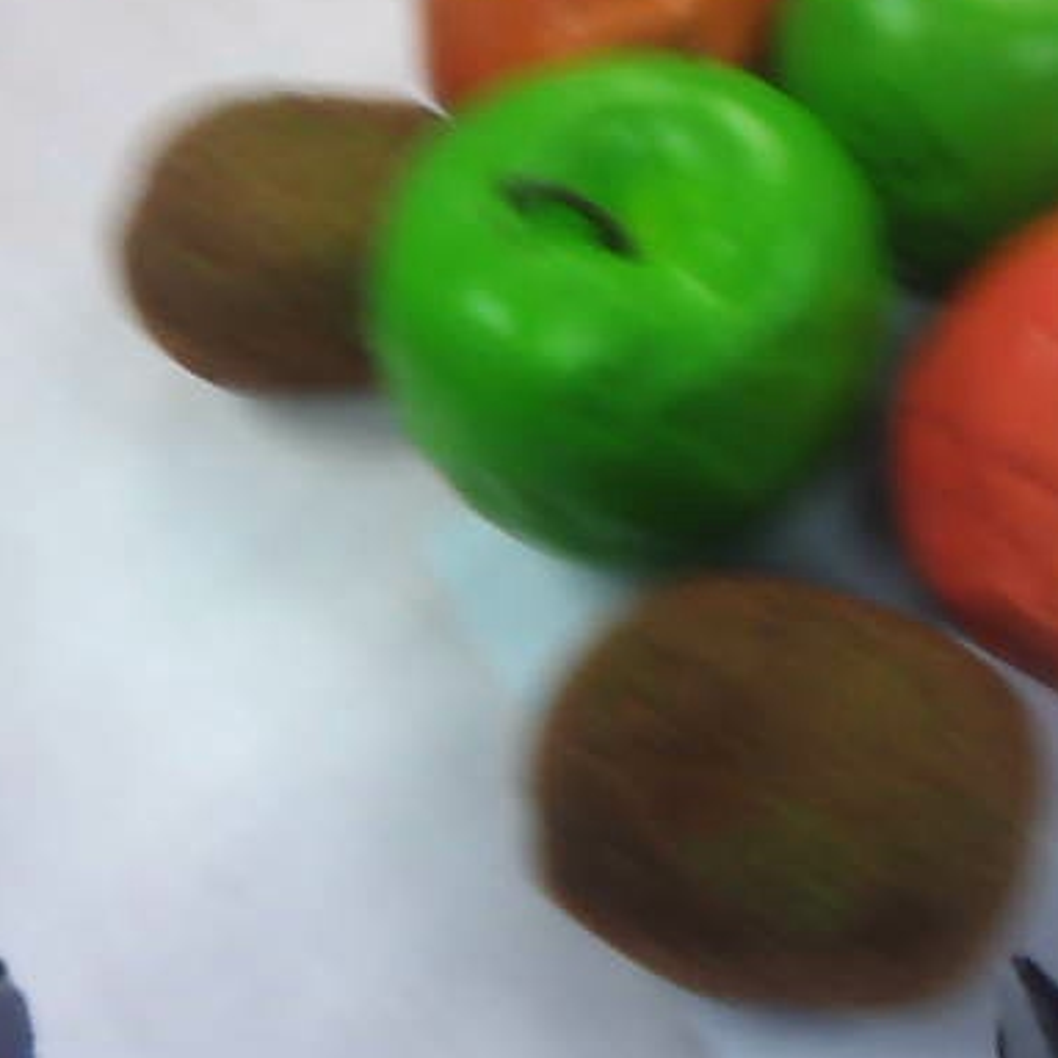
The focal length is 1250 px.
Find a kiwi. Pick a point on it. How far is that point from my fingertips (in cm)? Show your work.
Where the fingertips would meet: at (509, 974), depth ≈ 9.6 cm
Kiwi: at (785, 780), depth ≈ 15.2 cm
Ahead = object depth − fingertip depth = 15.2 − 9.6 = 5.6 cm
Right of the fingertips ≈ 2.8 cm
Down from the fingertips ≈ -0.1 cm
Straight-line distance = √(ahead² + right² + down²) = √(5.6² + 2.8² + (-0.1)²) = 6.3 cm
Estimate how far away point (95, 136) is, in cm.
31.2
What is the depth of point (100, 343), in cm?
27.6
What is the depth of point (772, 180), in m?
0.176
